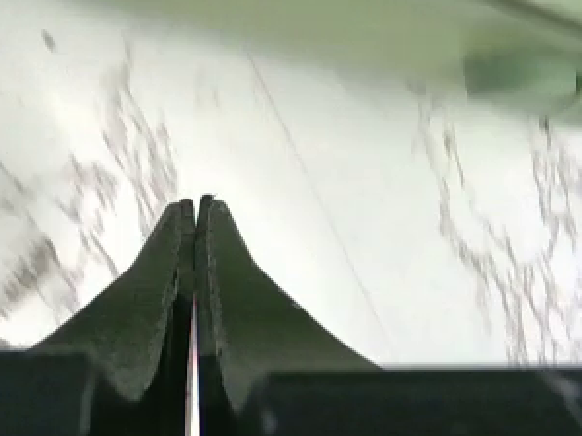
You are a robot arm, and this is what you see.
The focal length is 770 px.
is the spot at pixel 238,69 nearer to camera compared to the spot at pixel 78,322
No
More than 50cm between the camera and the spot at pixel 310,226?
No
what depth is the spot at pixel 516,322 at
It's 36.2cm away.
